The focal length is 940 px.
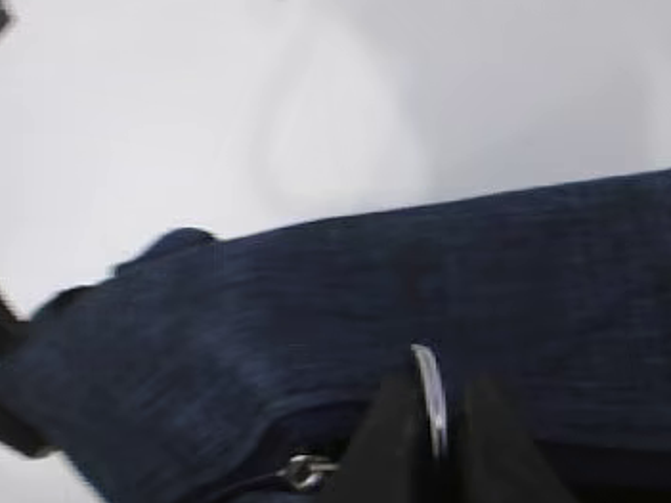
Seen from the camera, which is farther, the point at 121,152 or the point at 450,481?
the point at 121,152

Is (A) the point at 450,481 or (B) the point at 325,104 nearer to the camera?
(A) the point at 450,481

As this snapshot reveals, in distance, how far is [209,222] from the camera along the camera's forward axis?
1.435 feet

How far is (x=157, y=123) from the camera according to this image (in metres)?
0.470

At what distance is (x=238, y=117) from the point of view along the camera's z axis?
45.2cm

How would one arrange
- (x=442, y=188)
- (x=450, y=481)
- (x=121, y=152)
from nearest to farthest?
(x=450, y=481), (x=442, y=188), (x=121, y=152)

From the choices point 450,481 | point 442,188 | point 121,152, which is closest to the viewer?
point 450,481

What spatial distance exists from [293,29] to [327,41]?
0.81 inches

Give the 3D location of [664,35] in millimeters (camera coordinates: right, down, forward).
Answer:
(138, -91, 382)

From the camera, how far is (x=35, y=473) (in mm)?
430

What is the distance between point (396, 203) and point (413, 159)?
2.1cm

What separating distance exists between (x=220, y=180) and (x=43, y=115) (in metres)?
0.117

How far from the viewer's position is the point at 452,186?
0.396m

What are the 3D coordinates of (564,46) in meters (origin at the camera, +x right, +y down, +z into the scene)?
(0.099, -0.089, 0.398)

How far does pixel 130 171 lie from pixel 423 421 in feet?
1.257

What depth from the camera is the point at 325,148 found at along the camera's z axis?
0.427 meters

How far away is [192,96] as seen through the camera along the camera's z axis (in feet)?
1.534

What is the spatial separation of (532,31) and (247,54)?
14.1 centimetres

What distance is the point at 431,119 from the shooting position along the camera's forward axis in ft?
1.348

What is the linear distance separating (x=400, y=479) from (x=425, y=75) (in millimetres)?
346

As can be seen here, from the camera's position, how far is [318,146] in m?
0.429

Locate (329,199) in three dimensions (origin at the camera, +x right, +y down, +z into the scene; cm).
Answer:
(-0.2, -2.3, 41.7)
